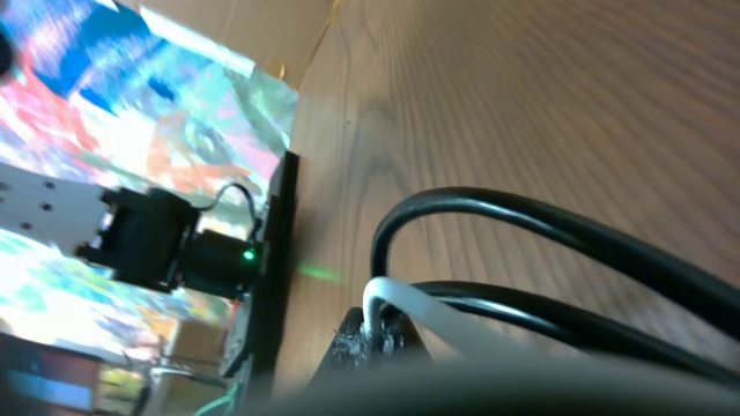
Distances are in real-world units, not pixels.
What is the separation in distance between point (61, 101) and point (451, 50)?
93.6cm

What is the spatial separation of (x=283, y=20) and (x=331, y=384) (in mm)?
852

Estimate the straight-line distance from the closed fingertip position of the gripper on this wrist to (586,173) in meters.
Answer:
0.084

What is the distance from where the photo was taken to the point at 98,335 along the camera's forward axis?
1160mm

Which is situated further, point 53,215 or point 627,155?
point 53,215

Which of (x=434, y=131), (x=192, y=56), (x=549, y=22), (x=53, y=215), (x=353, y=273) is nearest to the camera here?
(x=549, y=22)

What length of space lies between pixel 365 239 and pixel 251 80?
0.732 meters

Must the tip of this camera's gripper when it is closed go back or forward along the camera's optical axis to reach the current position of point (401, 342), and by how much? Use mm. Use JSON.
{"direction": "back", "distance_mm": 24}

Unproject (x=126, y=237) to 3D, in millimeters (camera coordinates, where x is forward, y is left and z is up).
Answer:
(324, 209, -27)

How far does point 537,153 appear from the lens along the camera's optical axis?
0.451ft

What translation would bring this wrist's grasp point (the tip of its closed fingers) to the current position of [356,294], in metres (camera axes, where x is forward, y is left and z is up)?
(0.133, 0.006, -0.018)

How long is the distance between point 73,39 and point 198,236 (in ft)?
2.270

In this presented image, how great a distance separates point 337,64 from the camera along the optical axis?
55.8 cm

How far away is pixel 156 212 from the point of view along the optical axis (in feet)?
1.124

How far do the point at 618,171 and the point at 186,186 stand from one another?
1.005 metres

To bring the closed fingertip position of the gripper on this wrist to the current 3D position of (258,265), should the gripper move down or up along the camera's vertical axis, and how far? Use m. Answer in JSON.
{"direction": "down", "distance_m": 0.025}

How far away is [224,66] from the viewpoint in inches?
32.60

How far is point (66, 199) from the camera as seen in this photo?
12.09 inches

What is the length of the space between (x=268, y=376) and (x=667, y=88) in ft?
1.035

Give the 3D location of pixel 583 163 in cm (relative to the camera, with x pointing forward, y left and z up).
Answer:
(11.8, -6.9, 1.4)

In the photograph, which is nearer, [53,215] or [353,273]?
[353,273]

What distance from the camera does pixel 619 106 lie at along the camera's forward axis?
114mm

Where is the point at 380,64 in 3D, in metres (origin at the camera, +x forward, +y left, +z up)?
(0.360, -0.014, 0.137)

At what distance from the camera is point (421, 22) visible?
0.299 metres

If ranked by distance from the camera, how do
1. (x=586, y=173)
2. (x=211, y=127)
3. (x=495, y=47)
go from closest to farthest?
(x=586, y=173)
(x=495, y=47)
(x=211, y=127)

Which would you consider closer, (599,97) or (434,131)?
(599,97)

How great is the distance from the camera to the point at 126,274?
32.0cm
